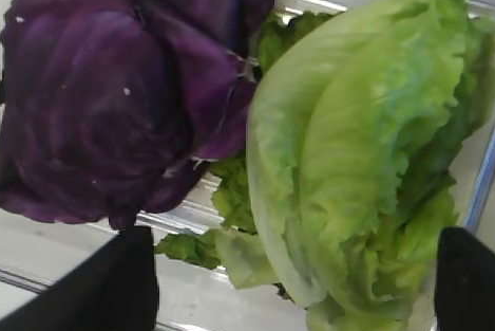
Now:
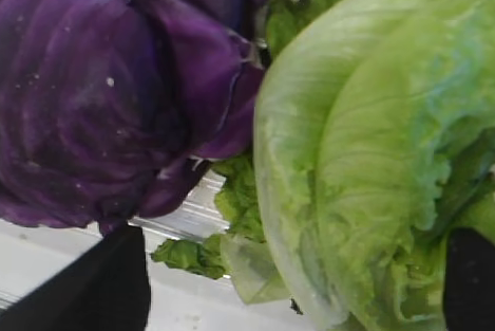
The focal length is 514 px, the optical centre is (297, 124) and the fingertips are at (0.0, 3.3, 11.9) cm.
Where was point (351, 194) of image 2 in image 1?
[328, 186]
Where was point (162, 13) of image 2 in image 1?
[170, 35]
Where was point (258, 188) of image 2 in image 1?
[249, 184]
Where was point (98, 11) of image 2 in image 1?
[118, 32]
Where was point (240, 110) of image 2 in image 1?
[235, 117]
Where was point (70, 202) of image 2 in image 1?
[85, 198]
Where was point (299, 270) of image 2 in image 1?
[284, 253]
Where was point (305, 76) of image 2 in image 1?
[290, 87]
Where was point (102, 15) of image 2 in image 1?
[121, 36]
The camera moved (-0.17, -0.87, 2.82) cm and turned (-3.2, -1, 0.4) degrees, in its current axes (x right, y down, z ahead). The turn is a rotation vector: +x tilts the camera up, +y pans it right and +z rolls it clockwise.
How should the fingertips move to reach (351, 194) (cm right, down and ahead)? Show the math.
In image 1: (328, 186)
Lens distortion: small
With the camera's turn undone = (328, 186) rotated by (3.2, 1, -0.4) degrees = (337, 157)
Shift in y = 157 - 194 = -37 px
Pixels from centre = 157 - 124 = 33 px
Depth = (focal length * move down - pixels from centre * move ahead) / shift = (514 * (-0.87) - 33 * 2.82) / (-37) = (-447.18 - 93.06) / (-37) = -540.24 / (-37) = 14.6 cm
Right of the camera = (x - centre x) * depth / focal length = (351 - 297) * 14.6 / 514 = 1.5 cm
Down from the camera = (y - centre y) * depth / focal length = (194 - 124) * 14.6 / 514 = 2.0 cm
From the fingertips = (right, down, depth) - fingertips = (1.5, 2.0, 14.6) - (0.0, 3.3, 11.9) = (1.5, -1.3, 2.7) cm
Between the fingers? no
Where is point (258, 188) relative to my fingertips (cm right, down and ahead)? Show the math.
In image 1: (249, 184)
Lens distortion: small
With the camera's turn undone = (249, 184) rotated by (3.2, 1, -0.4) degrees = (259, 155)
Shift in y = 155 - 188 = -33 px
Pixels from centre = 155 - 124 = 31 px
Depth = (focal length * move down - pixels from centre * move ahead) / shift = (514 * (-0.87) - 31 * 2.82) / (-33) = (-447.18 - 87.42) / (-33) = -534.6 / (-33) = 16.2 cm
Right of the camera = (x - centre x) * depth / focal length = (258 - 297) * 16.2 / 514 = -1.2 cm
Down from the camera = (y - centre y) * depth / focal length = (188 - 124) * 16.2 / 514 = 2.0 cm
From the fingertips = (right, down, depth) - fingertips = (-1.2, 2.0, 16.2) - (0.0, 3.3, 11.9) = (-1.2, -1.3, 4.3) cm
Between the fingers? no
